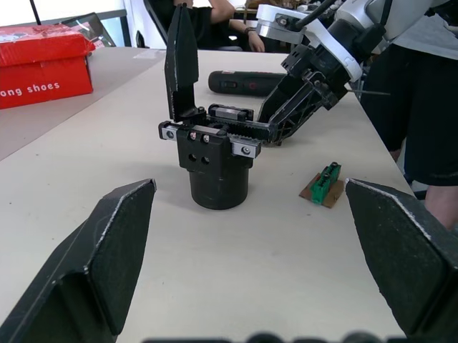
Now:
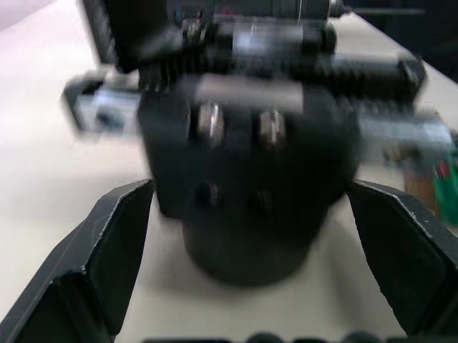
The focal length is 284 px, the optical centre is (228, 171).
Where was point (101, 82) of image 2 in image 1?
[169, 124]
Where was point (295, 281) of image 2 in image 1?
[229, 210]
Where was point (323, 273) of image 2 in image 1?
[241, 209]
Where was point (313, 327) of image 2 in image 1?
[228, 223]
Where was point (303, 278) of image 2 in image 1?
[232, 210]
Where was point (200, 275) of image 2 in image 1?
[192, 203]
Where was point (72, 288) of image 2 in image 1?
on the gripper
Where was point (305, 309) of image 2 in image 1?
[228, 218]
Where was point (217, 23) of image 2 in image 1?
[211, 109]
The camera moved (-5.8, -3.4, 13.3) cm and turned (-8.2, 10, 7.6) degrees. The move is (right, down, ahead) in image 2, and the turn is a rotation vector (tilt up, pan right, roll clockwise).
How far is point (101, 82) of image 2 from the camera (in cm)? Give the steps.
In image 1: (169, 124)
Lens distortion: small
With the camera's turn undone = (169, 124) rotated by (8.2, -10, -7.6) degrees = (103, 90)
Disparity in y = 90 − 82 = 8 px, too small to triangulate
Estimated depth ≈ 6.6 cm
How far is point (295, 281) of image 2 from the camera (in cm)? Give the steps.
In image 1: (229, 210)
Lens distortion: small
With the camera's turn undone = (229, 210) rotated by (8.2, -10, -7.6) degrees = (182, 172)
Disparity in x = 182 − 295 = -113 px
Pixels from centre = 182 − 228 = -46 px
Depth = (focal length × move right − pixels from centre × move ahead) / disparity = (284 × (-5.8) − (-46) × 13.3) / (-113) = (-1647.2 − (-611.8)) / (-113) = -1035.4 / (-113) = 9.2 cm
